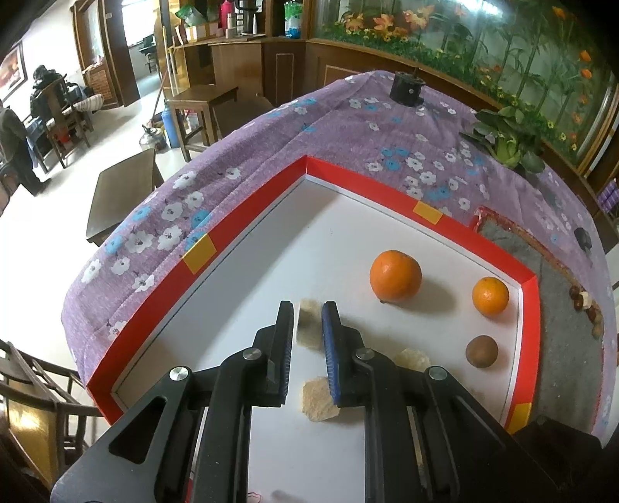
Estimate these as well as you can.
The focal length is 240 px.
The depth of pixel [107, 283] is fifteen centimetres.
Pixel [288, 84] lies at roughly one hundred eighteen centimetres from the camera.
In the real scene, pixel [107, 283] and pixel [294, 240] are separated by seventeen centimetres, point to point.
